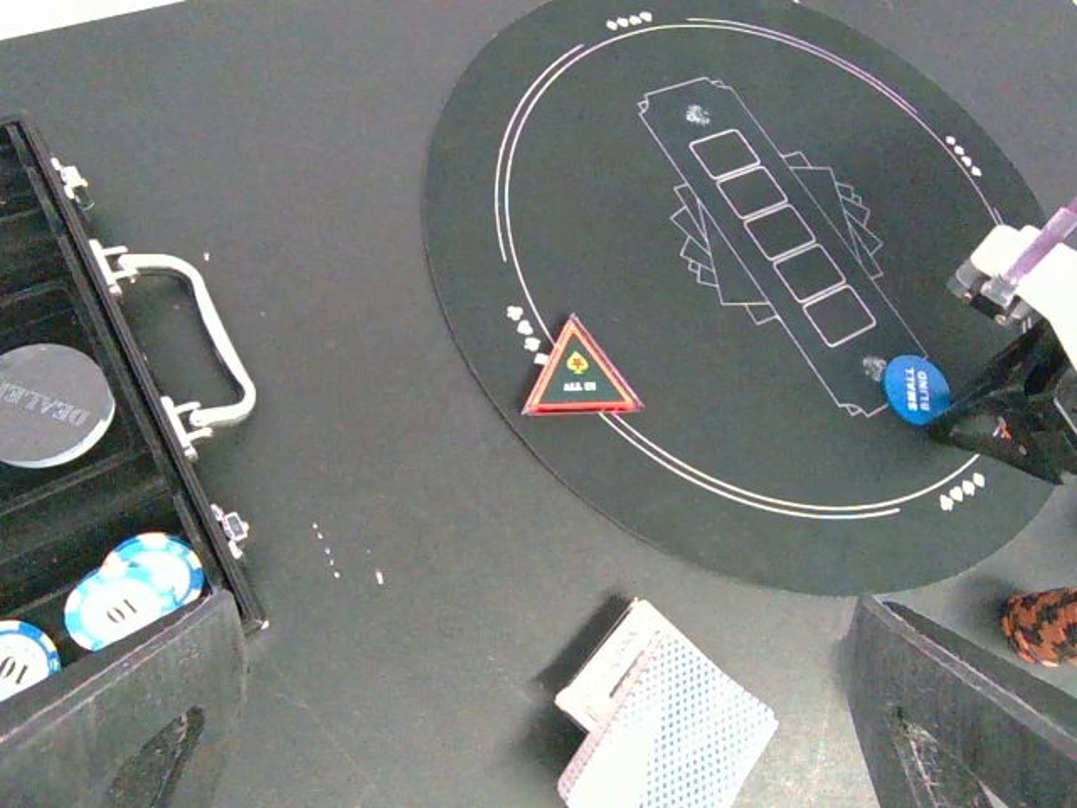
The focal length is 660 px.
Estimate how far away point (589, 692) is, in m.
0.309
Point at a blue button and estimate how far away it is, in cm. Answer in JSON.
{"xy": [916, 386], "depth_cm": 42.8}
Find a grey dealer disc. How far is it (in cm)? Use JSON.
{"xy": [47, 404], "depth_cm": 30.9}
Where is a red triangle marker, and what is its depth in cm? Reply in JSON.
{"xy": [578, 372], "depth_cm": 37.9}
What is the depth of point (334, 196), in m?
0.395
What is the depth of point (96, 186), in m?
0.368
